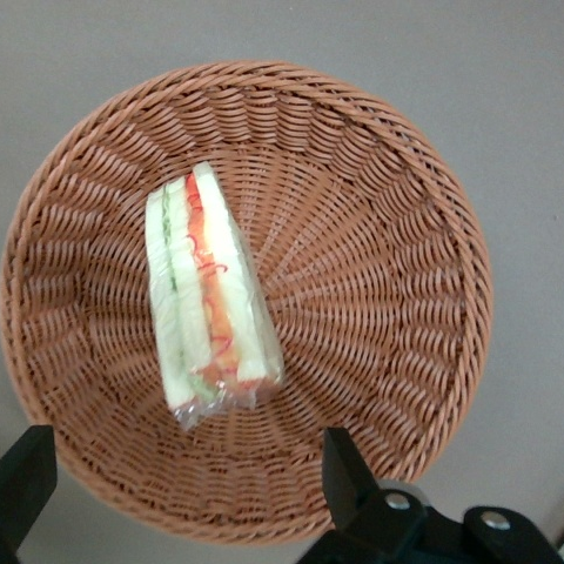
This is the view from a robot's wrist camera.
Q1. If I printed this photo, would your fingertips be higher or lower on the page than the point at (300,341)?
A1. Lower

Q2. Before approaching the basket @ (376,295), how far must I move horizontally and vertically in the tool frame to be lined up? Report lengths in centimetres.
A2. 11.3 centimetres right, 2.4 centimetres up

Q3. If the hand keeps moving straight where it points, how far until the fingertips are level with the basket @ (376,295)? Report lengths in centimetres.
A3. 14.5 centimetres

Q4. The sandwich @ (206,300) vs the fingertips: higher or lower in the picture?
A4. Higher

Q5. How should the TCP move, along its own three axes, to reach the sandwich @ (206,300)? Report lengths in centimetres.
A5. 0.3 centimetres right, 3.7 centimetres up, 6.1 centimetres forward

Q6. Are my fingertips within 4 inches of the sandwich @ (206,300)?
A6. Yes

